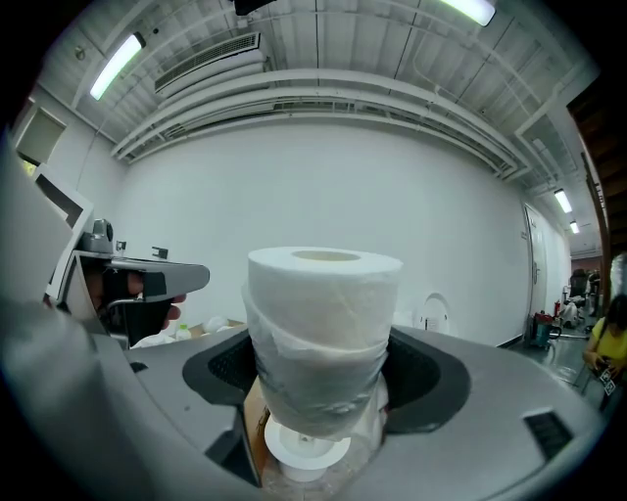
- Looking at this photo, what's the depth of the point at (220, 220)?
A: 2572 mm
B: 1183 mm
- B
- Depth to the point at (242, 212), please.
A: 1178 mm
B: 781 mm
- A
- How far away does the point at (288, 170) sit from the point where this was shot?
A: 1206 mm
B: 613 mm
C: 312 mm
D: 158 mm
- A
